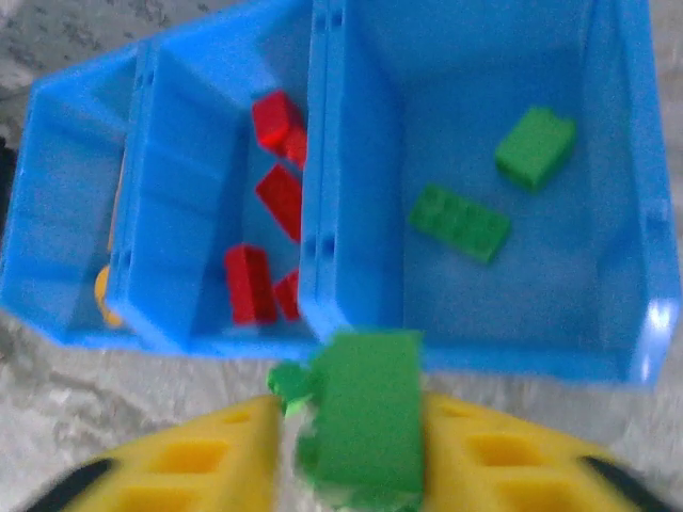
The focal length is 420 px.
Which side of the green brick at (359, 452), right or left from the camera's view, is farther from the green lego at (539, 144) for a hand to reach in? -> left
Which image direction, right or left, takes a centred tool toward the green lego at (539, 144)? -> right
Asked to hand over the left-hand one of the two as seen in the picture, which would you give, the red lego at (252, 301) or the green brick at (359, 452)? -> the red lego
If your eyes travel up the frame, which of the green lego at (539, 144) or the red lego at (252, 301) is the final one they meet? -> the green lego
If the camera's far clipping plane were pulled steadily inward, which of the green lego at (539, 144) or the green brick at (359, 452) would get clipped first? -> the green lego
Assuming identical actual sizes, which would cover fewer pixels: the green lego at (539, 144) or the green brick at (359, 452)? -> the green lego
